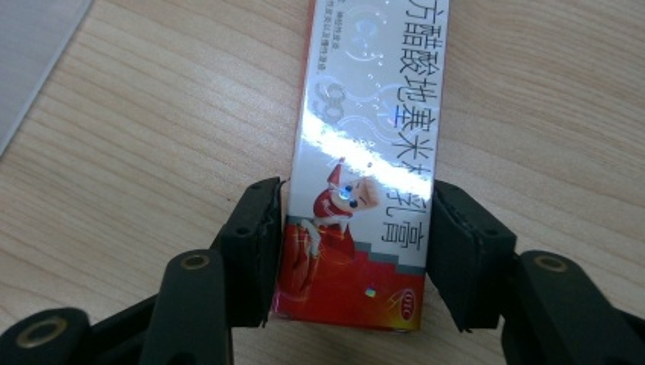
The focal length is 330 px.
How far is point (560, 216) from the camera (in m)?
0.116
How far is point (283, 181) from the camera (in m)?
0.115
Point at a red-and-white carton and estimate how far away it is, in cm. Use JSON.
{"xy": [365, 161], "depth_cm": 8.6}
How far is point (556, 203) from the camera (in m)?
0.117
